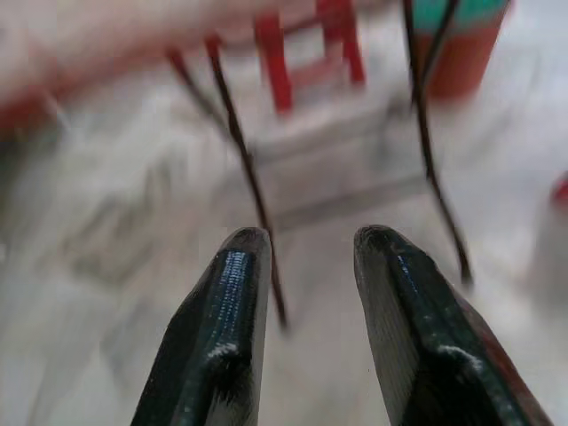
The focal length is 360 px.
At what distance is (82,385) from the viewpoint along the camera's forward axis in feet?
2.896

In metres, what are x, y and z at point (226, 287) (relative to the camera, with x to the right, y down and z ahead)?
(-0.011, 0.013, 0.065)

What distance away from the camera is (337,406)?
30.66 inches

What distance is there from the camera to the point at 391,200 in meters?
0.950

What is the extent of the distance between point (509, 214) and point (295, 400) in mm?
683

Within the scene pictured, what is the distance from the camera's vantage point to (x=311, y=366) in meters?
0.816

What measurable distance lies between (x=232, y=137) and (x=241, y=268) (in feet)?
2.360

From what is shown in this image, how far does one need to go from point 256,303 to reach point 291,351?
828 mm

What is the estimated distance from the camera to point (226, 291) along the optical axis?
64 millimetres

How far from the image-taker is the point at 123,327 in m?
0.933

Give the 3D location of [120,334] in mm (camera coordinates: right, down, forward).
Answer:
(-428, 312, 925)

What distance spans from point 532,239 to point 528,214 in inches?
2.55

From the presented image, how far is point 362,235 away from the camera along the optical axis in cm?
9.6

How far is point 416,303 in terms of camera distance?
0.063 m

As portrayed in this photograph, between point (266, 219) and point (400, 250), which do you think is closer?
point (400, 250)

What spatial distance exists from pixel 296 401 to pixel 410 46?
0.794m

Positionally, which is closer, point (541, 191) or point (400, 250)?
point (400, 250)

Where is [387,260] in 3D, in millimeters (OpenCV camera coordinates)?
(21, 10, 75)

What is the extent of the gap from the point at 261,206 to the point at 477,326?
77.1cm

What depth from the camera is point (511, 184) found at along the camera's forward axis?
921 mm
